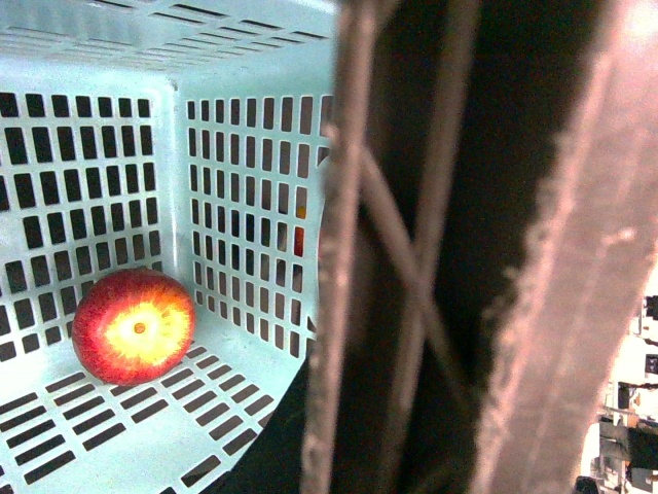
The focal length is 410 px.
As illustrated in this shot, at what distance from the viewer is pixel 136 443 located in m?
0.249

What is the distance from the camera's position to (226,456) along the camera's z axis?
24.6 centimetres

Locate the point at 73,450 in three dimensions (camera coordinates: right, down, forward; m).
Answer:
(-0.151, 0.117, 0.240)

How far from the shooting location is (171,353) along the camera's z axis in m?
0.281

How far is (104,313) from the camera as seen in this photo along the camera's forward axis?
0.255 metres

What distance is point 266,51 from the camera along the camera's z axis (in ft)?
0.677

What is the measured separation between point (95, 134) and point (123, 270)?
0.092m

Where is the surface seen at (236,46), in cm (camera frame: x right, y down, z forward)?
(-4.4, -9.9, 19.7)

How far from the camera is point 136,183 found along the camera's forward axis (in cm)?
30.1

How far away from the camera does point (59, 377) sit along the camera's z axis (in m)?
0.289

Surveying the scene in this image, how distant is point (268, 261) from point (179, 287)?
0.069 m

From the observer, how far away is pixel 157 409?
10.74 inches

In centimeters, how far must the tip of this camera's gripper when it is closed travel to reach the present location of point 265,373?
22.3

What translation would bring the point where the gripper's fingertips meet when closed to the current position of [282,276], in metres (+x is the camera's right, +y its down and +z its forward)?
(-0.041, -0.005, 0.184)

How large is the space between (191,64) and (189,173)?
88 mm

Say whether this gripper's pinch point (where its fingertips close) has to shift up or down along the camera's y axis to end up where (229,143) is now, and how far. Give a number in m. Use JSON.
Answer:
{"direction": "up", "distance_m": 0.096}

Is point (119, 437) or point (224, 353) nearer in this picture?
point (119, 437)

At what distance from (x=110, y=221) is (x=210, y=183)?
0.076 meters

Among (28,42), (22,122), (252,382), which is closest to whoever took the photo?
(28,42)

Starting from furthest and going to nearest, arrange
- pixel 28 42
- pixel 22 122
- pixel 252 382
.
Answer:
pixel 252 382 > pixel 22 122 > pixel 28 42

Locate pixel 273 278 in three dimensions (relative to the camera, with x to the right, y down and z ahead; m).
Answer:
(-0.039, 0.018, 0.291)

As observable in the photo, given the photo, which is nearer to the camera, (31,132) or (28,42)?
(28,42)

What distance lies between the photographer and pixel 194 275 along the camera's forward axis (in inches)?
13.51

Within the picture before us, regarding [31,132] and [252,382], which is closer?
[31,132]

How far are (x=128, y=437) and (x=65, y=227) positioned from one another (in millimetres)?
143

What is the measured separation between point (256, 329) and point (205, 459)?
100mm
